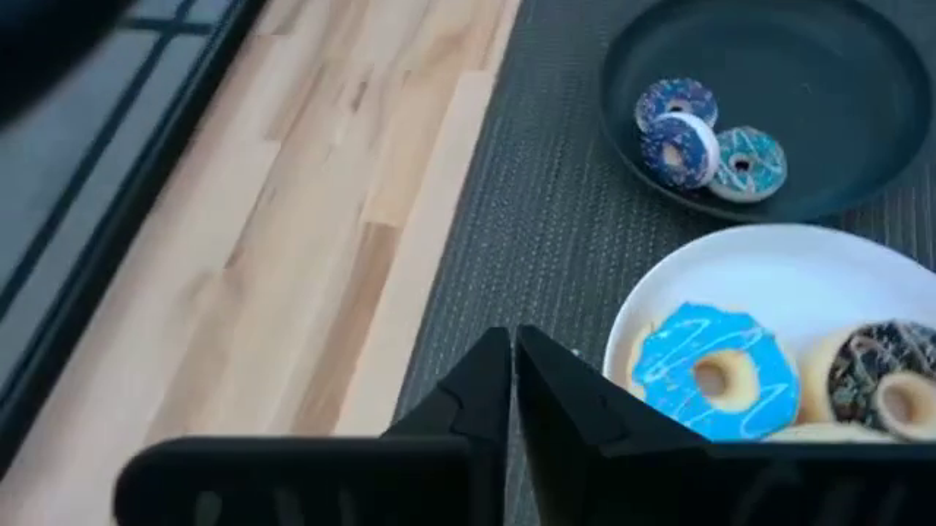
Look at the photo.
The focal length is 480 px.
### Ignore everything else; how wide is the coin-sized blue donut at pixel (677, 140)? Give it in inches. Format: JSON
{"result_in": 1.8}

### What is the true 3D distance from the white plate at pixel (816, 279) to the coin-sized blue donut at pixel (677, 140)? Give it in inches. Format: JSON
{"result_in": 4.4}

